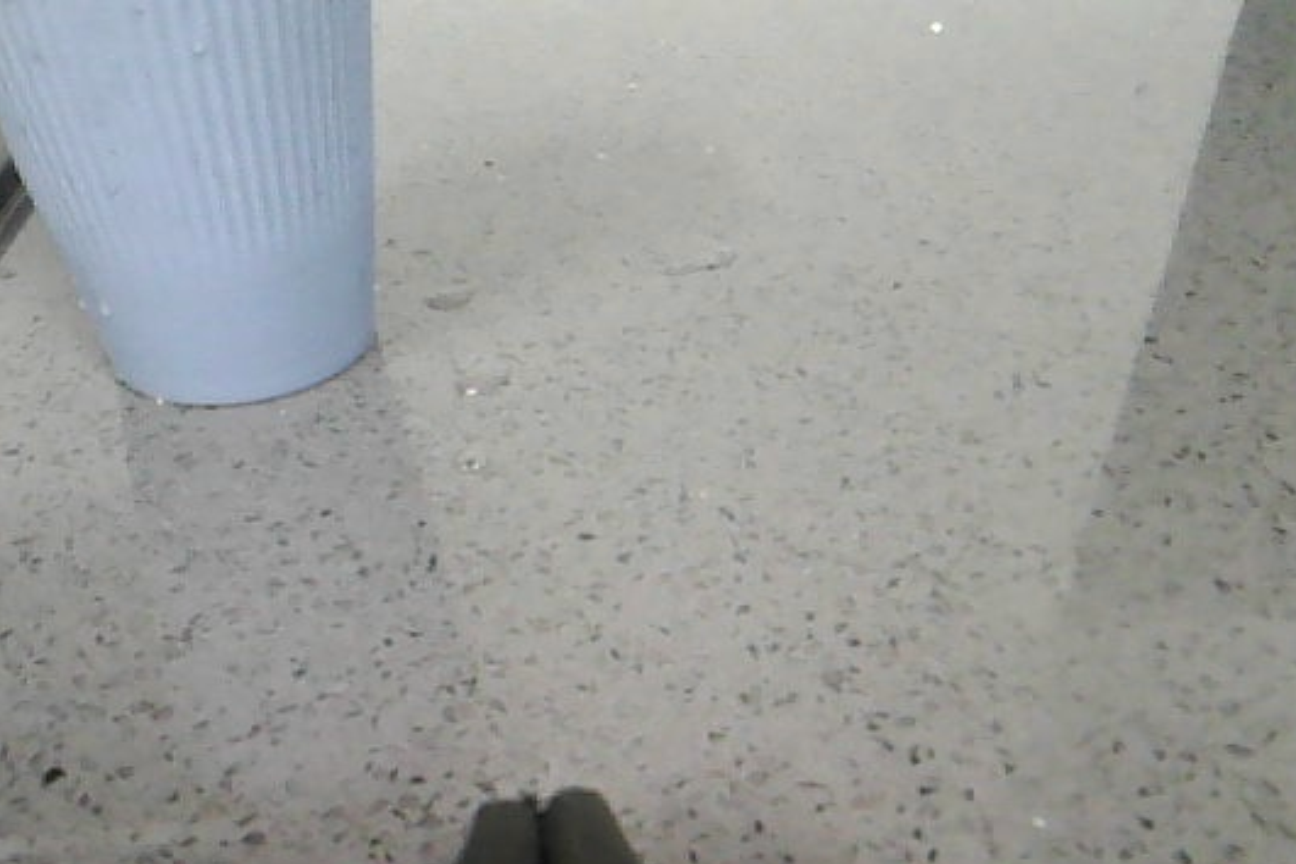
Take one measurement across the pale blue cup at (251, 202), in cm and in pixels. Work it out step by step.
Actual span ≈ 6.2 cm
Edge pixels: (32, 202), (374, 202)
Span in the image = 374 - 32 = 342 px
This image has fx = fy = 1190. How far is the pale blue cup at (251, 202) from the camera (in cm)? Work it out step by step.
Distance = focal length · actual span / span in the image = 1190 · 6.2 / 342 = 21.6 cm
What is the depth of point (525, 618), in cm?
18.7
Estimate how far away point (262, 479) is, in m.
0.219
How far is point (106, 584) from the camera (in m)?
0.197
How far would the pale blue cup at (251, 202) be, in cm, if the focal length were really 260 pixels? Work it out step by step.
Distance = focal length · actual span / span in the image = 260 · 6.2 / 342 = 4.7 cm
